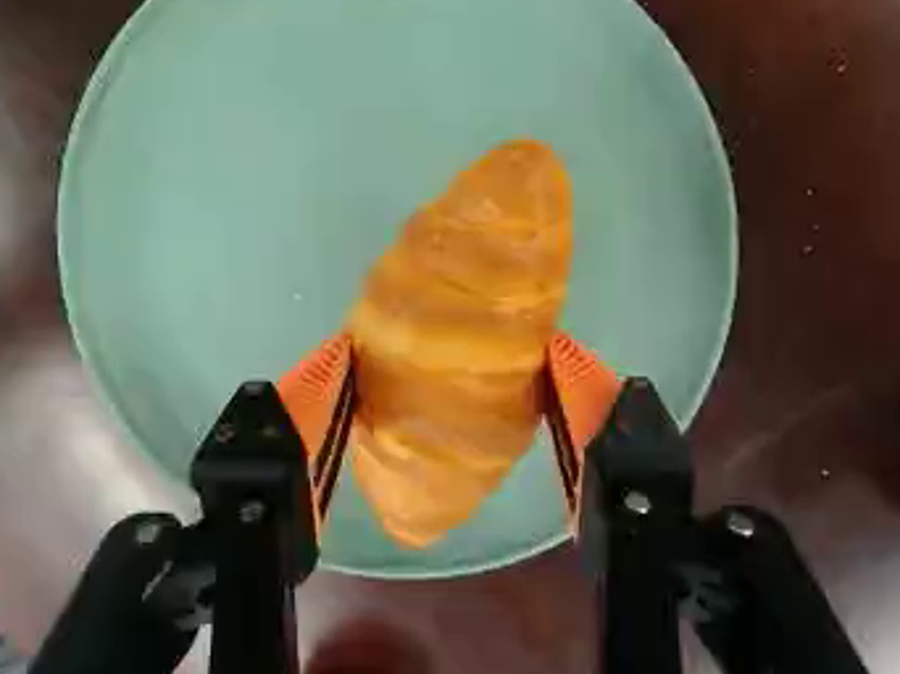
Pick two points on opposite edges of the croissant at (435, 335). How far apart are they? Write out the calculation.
True size ≈ 5.1 cm
Edge pixels: (351, 319), (542, 357)
Size in pixels = √((542 − 351)² + (357 − 319)²) = 195 px
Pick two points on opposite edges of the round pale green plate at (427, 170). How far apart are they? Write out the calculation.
True size ≈ 24.3 cm
Edge pixels: (59, 215), (718, 136)
Size in pixels = √((718 − 59)² + (215 − 136)²) = 664 px
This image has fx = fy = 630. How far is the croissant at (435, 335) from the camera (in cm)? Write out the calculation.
Depth = focal length × true size / size in pixels = 630 × 5.1 / 195 = 16.5 cm
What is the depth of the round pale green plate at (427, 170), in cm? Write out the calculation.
Depth = focal length × true size / size in pixels = 630 × 24.3 / 664 = 23.1 cm
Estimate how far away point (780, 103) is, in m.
0.23
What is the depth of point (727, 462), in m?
0.25
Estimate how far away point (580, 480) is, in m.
0.14
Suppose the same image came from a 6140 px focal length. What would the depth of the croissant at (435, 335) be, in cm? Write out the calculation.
Depth = focal length × true size / size in pixels = 6140 × 5.1 / 195 = 160.6 cm
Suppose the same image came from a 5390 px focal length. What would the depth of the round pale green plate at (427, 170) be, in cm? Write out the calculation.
Depth = focal length × true size / size in pixels = 5390 × 24.3 / 664 = 197.3 cm
